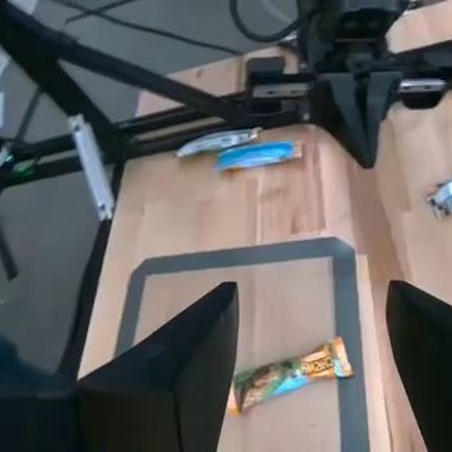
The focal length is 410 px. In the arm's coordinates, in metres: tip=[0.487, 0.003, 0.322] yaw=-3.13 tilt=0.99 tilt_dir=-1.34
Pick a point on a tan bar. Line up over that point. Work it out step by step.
Tan bar: at (288, 373)
Where the gripper would land: (402, 441)
Error right in the picture ≈ -0.101 m
Error up in the picture ≈ 0.064 m
Picture right, in the arm's axes = (cos(yaw), sin(yaw)) = (cos(-3.13), sin(-3.13)) = (-1.000, -0.012)
Picture up, in the arm's axes = (-sin(yaw), cos(yaw)) = (0.012, -1.000)
Move = error right · picture right + error up · picture up = -0.101 · (-1.000, -0.012) + 0.064 · (0.012, -1.000) = (0.102, -0.063) m
New position = tip + move = (0.487, 0.003) + (0.102, -0.063) = (0.589, -0.060) m
Distance to move = √(0.102² + (-0.063)²) = 0.120 m
Lined up before moving (within 0.02 m)? 0.120 ≥ 0.02, so no
